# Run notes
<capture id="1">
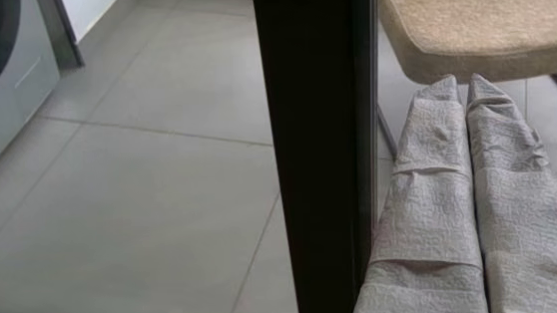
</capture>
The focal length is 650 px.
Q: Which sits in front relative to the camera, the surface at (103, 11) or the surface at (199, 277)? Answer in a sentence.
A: For the surface at (103, 11) versus the surface at (199, 277), closer to the camera is the surface at (199, 277).
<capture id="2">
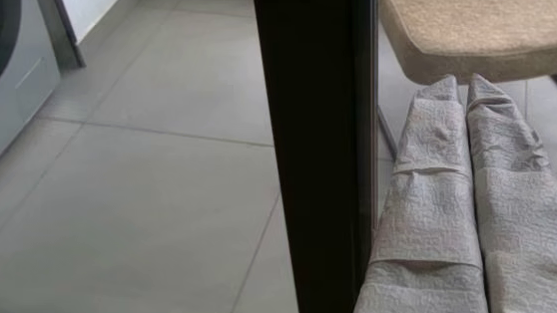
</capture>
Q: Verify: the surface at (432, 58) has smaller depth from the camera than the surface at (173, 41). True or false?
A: true
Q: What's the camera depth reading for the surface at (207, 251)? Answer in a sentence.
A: The camera sees the surface at (207, 251) at a depth of 1.52 metres.
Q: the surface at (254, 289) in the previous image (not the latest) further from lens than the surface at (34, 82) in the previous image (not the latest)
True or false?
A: false
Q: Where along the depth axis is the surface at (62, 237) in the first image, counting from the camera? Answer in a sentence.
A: The range from the camera to the surface at (62, 237) in the first image is 1.60 metres.
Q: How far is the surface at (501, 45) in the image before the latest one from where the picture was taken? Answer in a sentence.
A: From the lens, the surface at (501, 45) in the image before the latest one is about 1.30 metres away.
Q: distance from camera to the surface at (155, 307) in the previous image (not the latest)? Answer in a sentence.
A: Seen from the camera, the surface at (155, 307) in the previous image (not the latest) lies at a depth of 1.43 metres.
